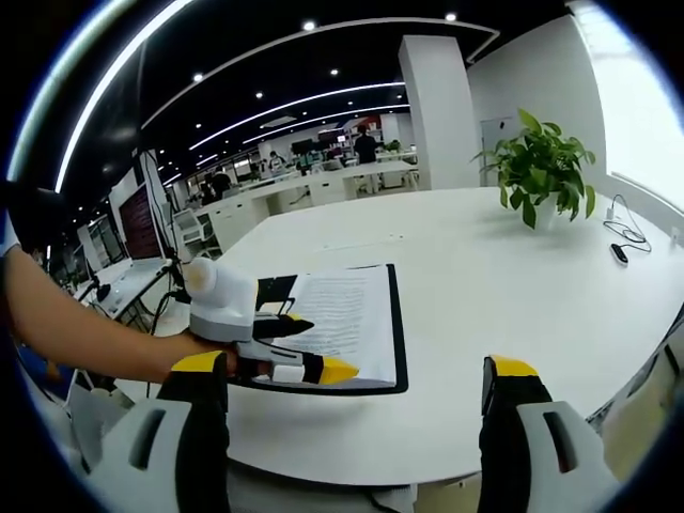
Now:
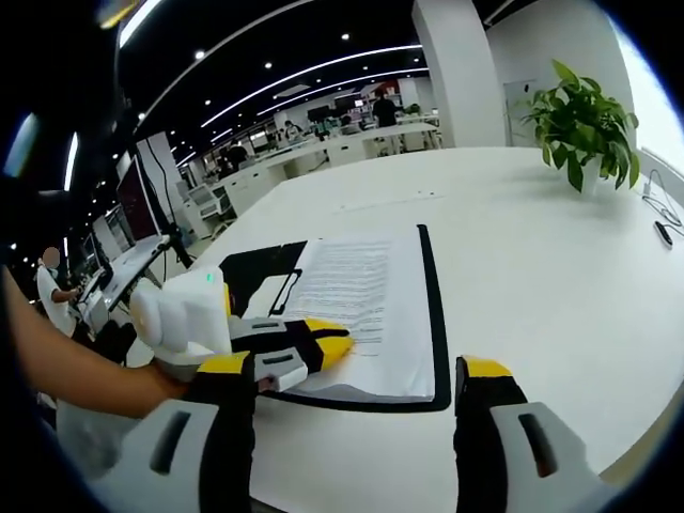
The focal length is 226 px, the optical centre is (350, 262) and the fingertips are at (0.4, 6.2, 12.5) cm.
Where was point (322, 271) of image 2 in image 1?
[311, 299]
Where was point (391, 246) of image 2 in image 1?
[366, 281]
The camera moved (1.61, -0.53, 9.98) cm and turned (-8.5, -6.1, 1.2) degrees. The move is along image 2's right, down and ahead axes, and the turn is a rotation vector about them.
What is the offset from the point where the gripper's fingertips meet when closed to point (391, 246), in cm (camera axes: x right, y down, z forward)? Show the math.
Match in image 1: (366, 281)
Lens distortion: small
Without the rotation = (366, 281) rotated by (8.5, 6.1, -1.2) degrees = (391, 247)
Shift in y = 247 − 246 = 1 px, too small to triangulate
Depth by eye ≈ 35.5 cm
Right of the camera ≈ 6.6 cm
Down from the camera ≈ -2.6 cm
Offset = (right, down, depth) − fingertips = (6.6, -2.6, 35.5) − (0.4, 6.2, 12.5) = (6.2, -8.8, 23.0) cm
Between the fingers? no
